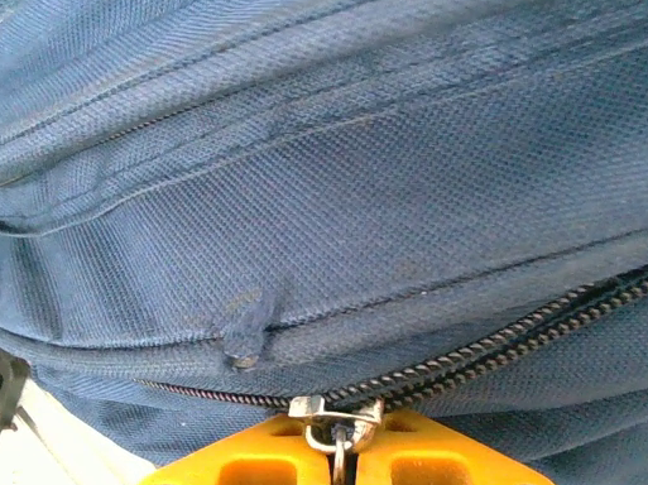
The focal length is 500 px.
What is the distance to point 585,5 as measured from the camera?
62 millimetres

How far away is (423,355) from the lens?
0.07 metres

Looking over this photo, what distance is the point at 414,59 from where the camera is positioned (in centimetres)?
6.5

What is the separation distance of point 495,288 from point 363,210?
0.02 meters

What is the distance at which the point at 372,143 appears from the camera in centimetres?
6.9

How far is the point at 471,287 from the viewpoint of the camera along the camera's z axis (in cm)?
6.8

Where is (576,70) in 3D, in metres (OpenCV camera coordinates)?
(0.033, -0.023, 0.063)

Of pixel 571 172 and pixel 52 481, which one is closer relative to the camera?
pixel 571 172

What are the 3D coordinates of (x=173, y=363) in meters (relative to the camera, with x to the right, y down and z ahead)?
(-0.024, 0.019, 0.079)

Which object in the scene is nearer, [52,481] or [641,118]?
[641,118]

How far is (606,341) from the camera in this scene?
7.4 centimetres

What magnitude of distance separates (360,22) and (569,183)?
0.116 feet

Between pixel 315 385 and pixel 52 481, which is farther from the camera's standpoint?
pixel 52 481

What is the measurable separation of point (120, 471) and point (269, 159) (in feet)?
0.90

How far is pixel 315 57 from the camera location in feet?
0.22

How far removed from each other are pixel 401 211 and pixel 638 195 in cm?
3.2

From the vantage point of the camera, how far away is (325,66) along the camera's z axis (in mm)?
68

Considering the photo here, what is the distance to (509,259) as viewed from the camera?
2.60 inches

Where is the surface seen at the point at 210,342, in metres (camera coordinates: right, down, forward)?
(-0.017, 0.015, 0.076)

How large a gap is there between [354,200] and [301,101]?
16mm

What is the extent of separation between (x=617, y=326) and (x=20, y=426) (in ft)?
1.22
